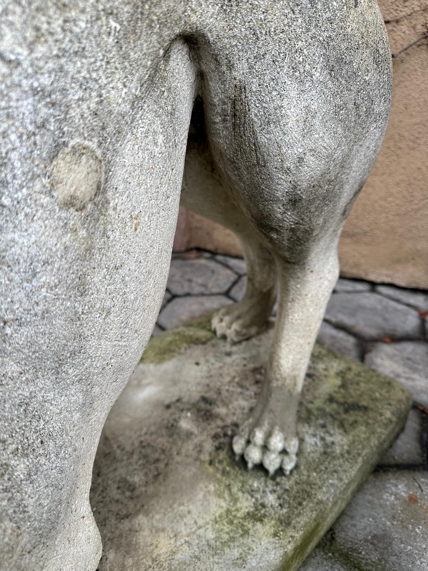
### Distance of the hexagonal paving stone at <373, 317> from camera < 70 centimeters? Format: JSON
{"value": false}

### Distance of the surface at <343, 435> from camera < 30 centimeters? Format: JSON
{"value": false}

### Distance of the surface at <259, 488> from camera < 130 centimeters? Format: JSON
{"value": true}

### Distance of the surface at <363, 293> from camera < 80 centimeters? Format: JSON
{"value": false}

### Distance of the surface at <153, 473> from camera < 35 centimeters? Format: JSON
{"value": false}

